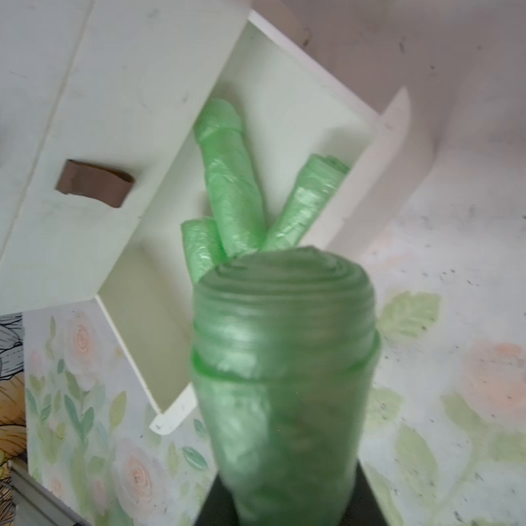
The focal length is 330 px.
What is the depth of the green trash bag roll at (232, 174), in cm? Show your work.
Physical size ≈ 3.6 cm
Edge pixels: (205, 182), (252, 170)
Size in the image = √((252 − 205)² + (182 − 170)²) = 49 px
Distance = focal length × physical size ÷ size in the image = 330 × 3.6 ÷ 49 = 24.2 cm
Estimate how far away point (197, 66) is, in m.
0.191
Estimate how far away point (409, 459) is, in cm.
22.7
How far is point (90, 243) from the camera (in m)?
0.236
